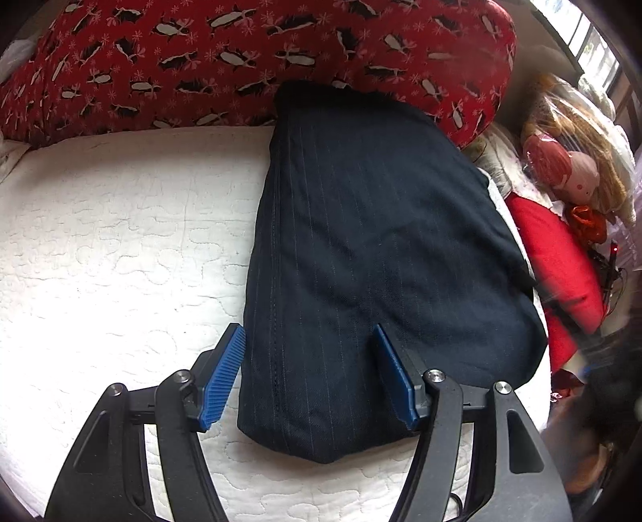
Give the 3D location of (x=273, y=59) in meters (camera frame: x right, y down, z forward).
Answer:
(-0.047, -0.262, 0.235)

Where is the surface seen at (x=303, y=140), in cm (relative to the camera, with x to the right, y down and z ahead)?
(-0.5, -9.4, 17.4)

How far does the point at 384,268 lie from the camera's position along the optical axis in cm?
13.2

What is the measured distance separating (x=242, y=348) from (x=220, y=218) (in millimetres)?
122

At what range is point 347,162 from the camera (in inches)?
6.42

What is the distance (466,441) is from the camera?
14.5 centimetres

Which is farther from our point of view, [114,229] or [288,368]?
[114,229]

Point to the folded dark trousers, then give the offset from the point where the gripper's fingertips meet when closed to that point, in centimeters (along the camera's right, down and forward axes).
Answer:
(361, 249), offset (2.9, -4.2, 0.3)

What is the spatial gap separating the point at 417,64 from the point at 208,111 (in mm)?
311

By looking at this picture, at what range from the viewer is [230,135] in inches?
10.14

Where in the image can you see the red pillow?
(241, 52)

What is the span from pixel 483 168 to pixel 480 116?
185mm

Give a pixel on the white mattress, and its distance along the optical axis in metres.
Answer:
(120, 249), 0.161 metres

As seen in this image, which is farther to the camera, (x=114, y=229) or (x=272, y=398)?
(x=114, y=229)

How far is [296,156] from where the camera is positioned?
6.47 inches

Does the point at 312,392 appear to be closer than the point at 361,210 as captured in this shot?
Yes

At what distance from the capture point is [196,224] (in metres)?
0.187

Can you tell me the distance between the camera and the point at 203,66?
226 mm

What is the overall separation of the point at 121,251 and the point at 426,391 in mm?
221

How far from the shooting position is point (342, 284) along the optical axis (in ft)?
0.409
